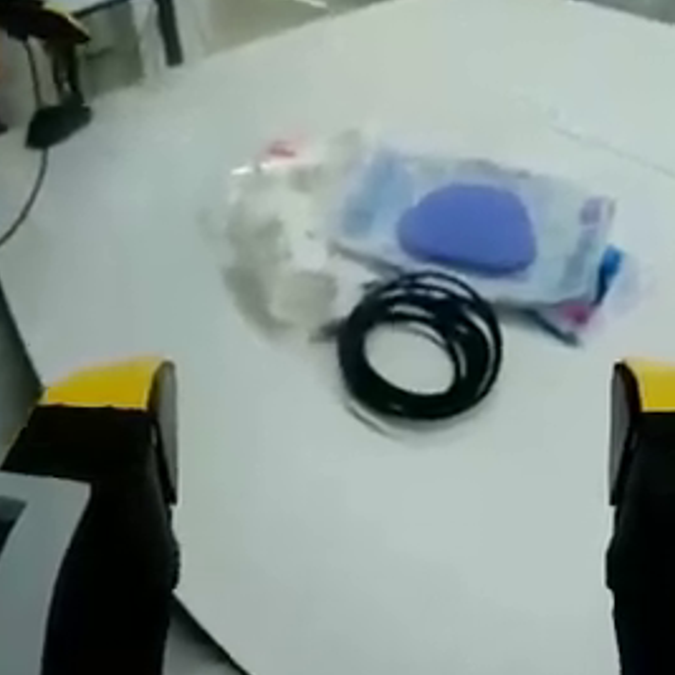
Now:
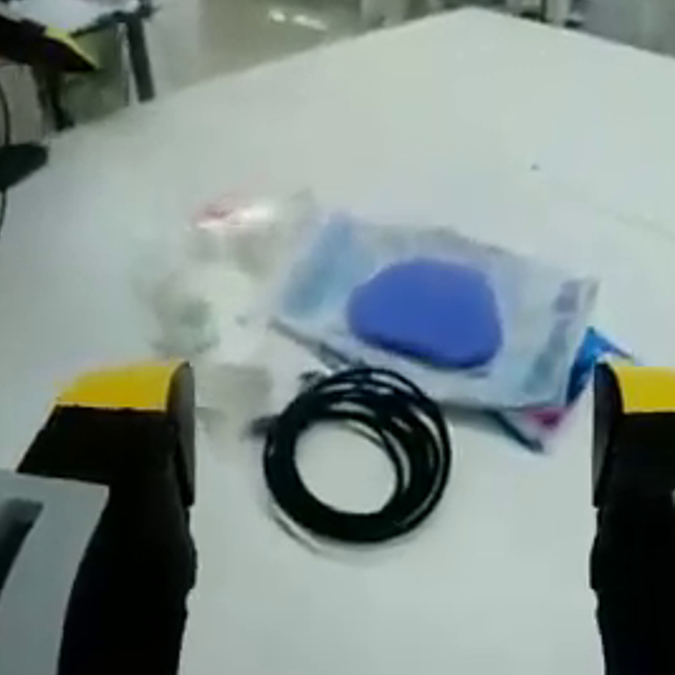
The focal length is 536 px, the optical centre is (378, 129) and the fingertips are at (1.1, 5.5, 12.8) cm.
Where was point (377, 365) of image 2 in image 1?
[431, 271]
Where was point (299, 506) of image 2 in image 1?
[369, 393]
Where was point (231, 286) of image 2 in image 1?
[298, 206]
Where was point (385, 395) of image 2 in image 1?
[440, 299]
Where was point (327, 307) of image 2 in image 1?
[378, 229]
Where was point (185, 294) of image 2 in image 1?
[256, 216]
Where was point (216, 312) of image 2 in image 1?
[288, 227]
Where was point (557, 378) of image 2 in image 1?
[587, 275]
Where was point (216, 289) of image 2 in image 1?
[285, 208]
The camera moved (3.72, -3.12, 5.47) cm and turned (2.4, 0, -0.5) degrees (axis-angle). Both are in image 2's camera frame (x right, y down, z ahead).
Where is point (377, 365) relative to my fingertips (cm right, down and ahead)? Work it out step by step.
Same point in image 1: (431, 271)
Lens distortion: too large to triangulate
Depth by eye ≈ 33.5 cm
Right of the camera ≈ -0.1 cm
Down from the camera ≈ 15.8 cm
Offset = (right, down, depth) - fingertips = (-0.1, 15.8, 33.5) - (1.1, 5.5, 12.8) = (-1.2, 10.3, 20.7) cm
Between the fingers? no
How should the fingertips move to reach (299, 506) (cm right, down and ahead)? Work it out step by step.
Same point in image 1: (369, 393)
Lens distortion: too large to triangulate
Depth by eye ≈ 23.2 cm
Right of the camera ≈ -4.2 cm
Down from the camera ≈ 20.2 cm
Offset = (right, down, depth) - fingertips = (-4.2, 20.2, 23.2) - (1.1, 5.5, 12.8) = (-5.3, 14.7, 10.4) cm
Between the fingers? no
